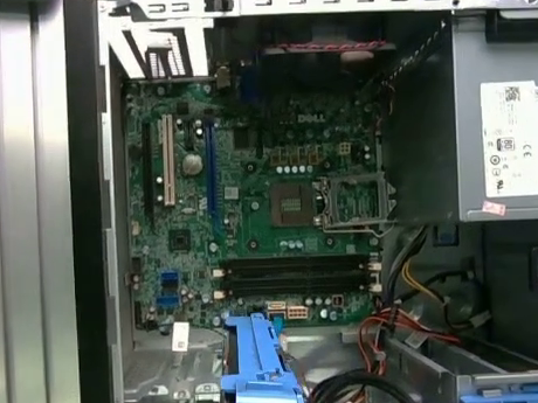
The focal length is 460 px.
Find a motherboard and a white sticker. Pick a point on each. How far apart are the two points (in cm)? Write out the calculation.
Motherboard: at (256, 190), depth ≈ 45.4 cm
White sticker: at (514, 119), depth ≈ 31.3 cm
Offset across the image ≈ 17.2 cm
Depth offset = 45.4 − 31.3 = 14.1 cm
Total distance = √(offset across the image² + depth offset²) = √(17.2² + 14.1²) = 22.2 cm
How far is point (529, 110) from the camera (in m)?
0.313
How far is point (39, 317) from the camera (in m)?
0.472
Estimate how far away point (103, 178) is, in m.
0.301
